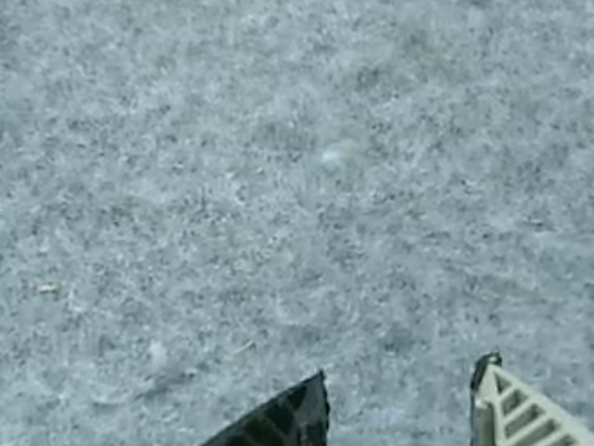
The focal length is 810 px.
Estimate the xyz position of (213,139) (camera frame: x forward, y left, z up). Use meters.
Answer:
(0.159, 0.016, 0.016)

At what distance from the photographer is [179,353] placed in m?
0.156

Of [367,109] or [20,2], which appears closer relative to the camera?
[367,109]

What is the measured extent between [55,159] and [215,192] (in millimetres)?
35

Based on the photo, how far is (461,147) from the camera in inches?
5.70

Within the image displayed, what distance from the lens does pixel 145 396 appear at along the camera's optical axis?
156 millimetres

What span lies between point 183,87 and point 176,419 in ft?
0.208

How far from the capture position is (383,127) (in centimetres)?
14.9

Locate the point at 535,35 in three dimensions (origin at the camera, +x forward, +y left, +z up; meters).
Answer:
(0.143, -0.042, 0.033)

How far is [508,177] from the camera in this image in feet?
0.464

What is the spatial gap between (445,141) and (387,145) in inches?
0.41

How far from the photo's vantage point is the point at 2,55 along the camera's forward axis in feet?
0.574

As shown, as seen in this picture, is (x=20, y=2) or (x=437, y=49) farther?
(x=20, y=2)

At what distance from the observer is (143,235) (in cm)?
16.1

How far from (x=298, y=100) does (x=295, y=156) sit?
0.035 ft

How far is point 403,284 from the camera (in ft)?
0.474

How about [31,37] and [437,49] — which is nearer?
[437,49]

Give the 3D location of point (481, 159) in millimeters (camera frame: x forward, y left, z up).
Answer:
(143, -33, 11)

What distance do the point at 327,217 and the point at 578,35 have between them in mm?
54

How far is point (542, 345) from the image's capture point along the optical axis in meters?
0.136

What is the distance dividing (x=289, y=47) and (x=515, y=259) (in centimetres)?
5.8
